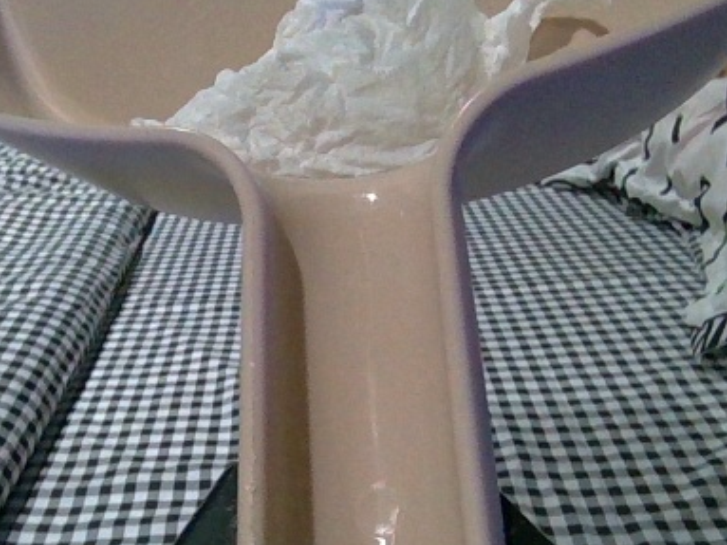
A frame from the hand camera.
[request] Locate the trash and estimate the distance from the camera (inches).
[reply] (x=363, y=63), 6.2 inches
